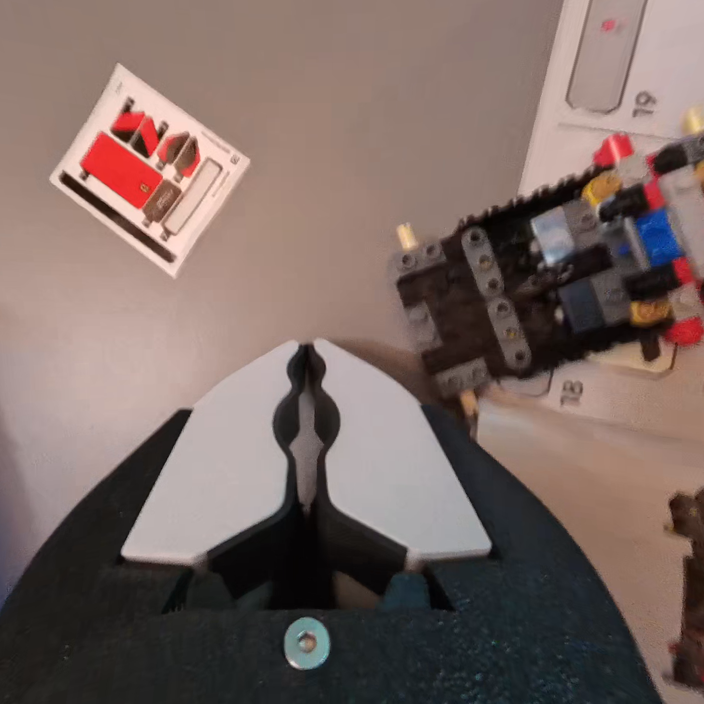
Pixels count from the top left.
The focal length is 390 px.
Taking depth into account, the model at column 572, row 270 and point column 406, row 58 are 9.4 cm apart.
Along the camera's viewing axis, the model at column 572, row 270 is 13.5 cm out.
Along the optical axis, point column 577, row 197 is offset behind point column 400, row 493 by 6.6 cm.
Seen from the camera, point column 130, row 65 lies at a depth of 15.0 cm.
From the viewpoint of this photo, point column 698, row 307 is 13.2 cm away.
The actual distance between point column 130, row 65 and point column 400, row 493 is close to 18.5 cm.
